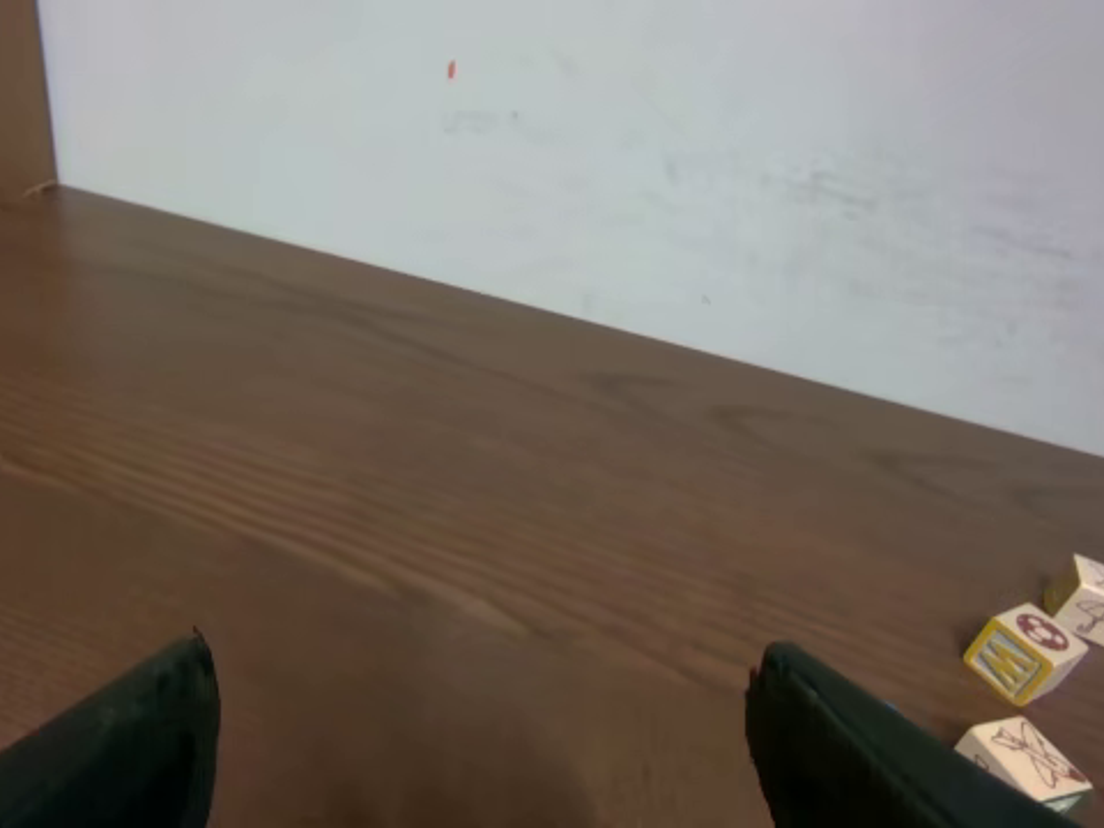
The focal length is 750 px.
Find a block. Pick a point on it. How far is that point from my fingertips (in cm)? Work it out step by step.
Where the fingertips would meet: at (477, 679), depth ~ 9.5 cm
Block: at (1024, 654), depth ~ 32.8 cm
Forward = object depth - fingertip depth = 32.8 - 9.5 = 23.3 cm
Right of the fingertips ~ 24.0 cm
Down from the fingertips ~ 7.2 cm
Total distance = sqrt(forward**2 + right**2 + down**2) = sqrt(23.3**2 + 24.0**2 + 7.2**2) = 34.2 cm
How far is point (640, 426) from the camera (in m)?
0.488
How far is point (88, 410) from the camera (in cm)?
40.4
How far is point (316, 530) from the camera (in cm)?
35.7
